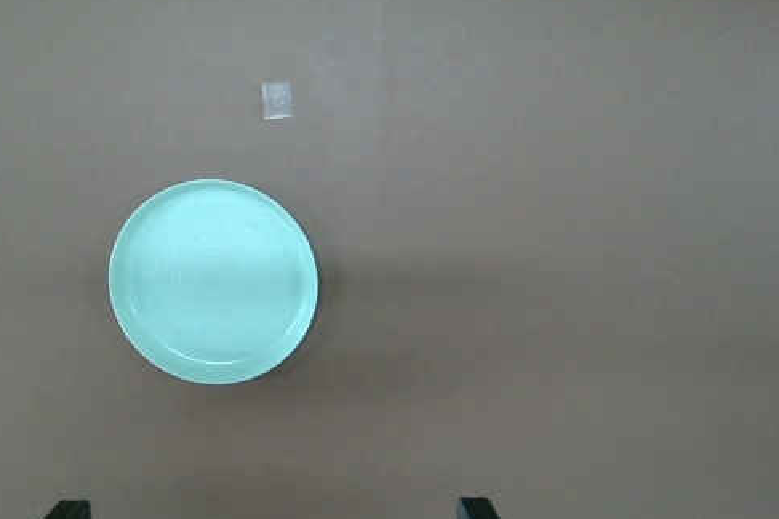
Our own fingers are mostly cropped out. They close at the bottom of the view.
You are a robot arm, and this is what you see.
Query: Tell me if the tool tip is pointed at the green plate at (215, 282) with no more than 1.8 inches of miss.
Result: no
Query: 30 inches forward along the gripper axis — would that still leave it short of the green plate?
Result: no
